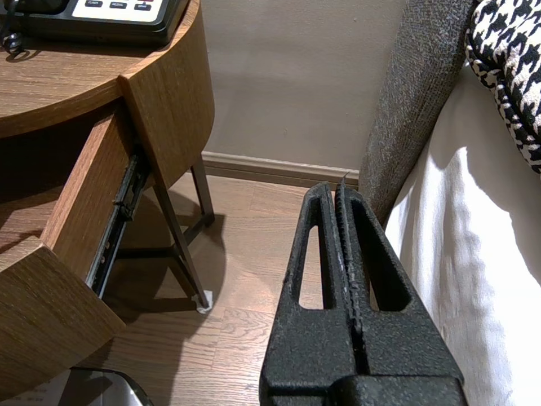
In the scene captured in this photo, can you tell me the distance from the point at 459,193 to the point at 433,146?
3.51 inches

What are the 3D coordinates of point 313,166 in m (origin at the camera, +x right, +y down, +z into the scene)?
(0.111, -0.093, 0.911)

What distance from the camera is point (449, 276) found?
0.303m

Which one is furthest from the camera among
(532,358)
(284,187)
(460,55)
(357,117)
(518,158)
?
(284,187)

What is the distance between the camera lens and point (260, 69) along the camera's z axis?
2.352 ft

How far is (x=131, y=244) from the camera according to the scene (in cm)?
87.1

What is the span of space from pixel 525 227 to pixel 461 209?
0.203ft

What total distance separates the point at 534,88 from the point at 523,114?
0.016 metres

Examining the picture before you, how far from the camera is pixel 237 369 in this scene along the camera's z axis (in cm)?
71.1

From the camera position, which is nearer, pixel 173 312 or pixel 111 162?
pixel 111 162

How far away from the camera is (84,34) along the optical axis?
33.5 centimetres

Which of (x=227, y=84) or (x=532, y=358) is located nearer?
(x=532, y=358)

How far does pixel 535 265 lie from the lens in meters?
0.223

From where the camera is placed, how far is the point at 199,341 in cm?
74.4

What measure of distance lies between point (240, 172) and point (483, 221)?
0.761 m

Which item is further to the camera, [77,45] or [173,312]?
[173,312]

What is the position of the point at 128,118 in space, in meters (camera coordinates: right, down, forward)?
(-0.136, -0.081, 0.354)

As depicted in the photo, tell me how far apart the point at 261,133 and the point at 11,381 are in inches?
26.83

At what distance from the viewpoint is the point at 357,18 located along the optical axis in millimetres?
593

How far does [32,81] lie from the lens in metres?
0.320

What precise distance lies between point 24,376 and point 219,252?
1.966 feet

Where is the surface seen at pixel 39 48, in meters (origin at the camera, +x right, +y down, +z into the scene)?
(-0.215, -0.144, 0.346)

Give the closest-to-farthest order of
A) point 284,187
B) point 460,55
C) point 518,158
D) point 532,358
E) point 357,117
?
point 532,358, point 518,158, point 460,55, point 357,117, point 284,187
